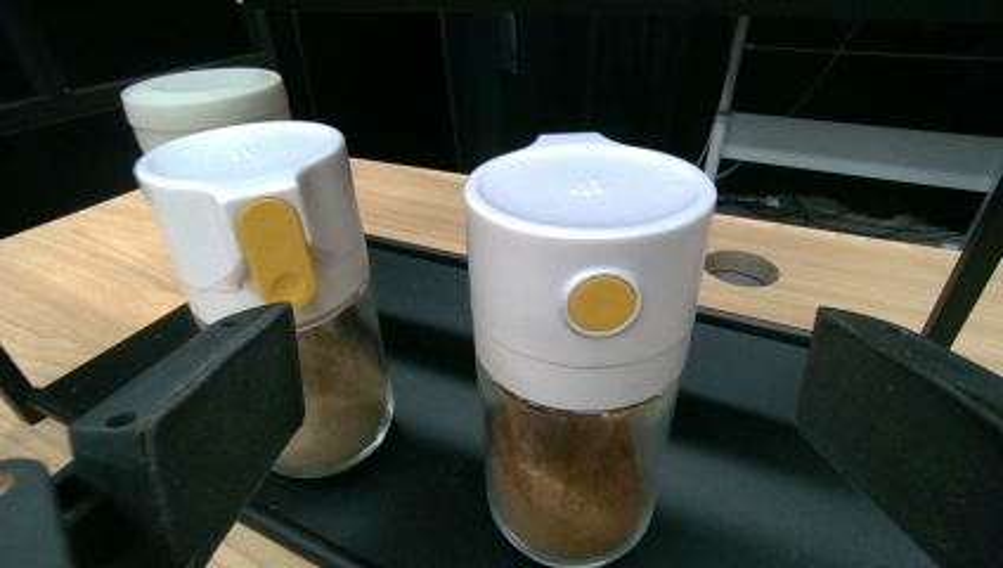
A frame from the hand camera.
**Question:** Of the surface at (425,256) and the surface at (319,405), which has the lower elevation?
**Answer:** The surface at (425,256)

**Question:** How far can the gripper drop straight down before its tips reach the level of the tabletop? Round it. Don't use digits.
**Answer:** Twelve centimetres

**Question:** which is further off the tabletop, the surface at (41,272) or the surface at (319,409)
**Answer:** The surface at (319,409)

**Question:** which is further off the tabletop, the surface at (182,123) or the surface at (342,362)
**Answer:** The surface at (182,123)

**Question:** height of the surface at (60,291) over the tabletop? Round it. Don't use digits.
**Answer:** Zero centimetres

